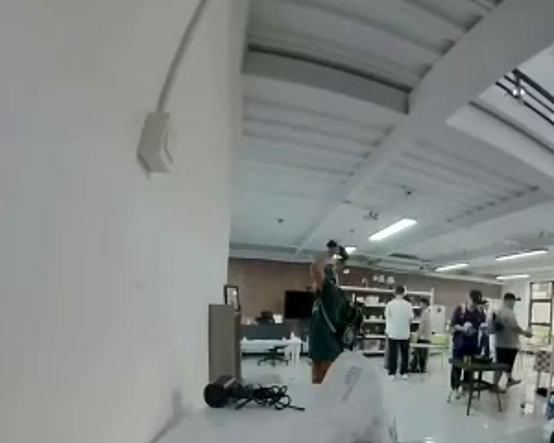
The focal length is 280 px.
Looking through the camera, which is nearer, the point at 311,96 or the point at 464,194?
the point at 311,96

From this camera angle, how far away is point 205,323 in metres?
1.399

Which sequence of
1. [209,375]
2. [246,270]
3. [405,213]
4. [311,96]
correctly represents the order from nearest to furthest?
1. [209,375]
2. [311,96]
3. [405,213]
4. [246,270]

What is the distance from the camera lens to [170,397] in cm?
69.2

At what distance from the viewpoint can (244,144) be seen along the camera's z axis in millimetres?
3012

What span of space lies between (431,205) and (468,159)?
4.232 ft

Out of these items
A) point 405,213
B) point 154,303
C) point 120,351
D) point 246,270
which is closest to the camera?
point 120,351

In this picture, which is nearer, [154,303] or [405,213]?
[154,303]

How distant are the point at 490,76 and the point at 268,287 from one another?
4.544m

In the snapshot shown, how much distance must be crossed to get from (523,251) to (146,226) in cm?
509.4

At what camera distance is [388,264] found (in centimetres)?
456.1

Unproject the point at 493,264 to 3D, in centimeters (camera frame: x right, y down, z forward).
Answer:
(369.0, 52.5, 389.3)

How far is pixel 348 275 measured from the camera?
4.598 metres

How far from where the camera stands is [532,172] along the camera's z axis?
189.8cm

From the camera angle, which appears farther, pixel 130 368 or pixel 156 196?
pixel 156 196

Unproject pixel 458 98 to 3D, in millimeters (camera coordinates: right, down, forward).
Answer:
(1031, -843, 1540)

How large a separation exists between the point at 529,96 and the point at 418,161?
161.5 centimetres

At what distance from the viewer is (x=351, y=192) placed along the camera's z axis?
10.942ft

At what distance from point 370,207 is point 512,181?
1.941 meters

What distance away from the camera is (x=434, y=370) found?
3959 millimetres

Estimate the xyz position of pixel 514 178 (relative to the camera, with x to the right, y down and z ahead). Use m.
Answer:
(2.503, -0.689, 2.489)

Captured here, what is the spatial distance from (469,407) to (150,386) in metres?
3.671

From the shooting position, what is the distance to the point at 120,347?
45.3 centimetres
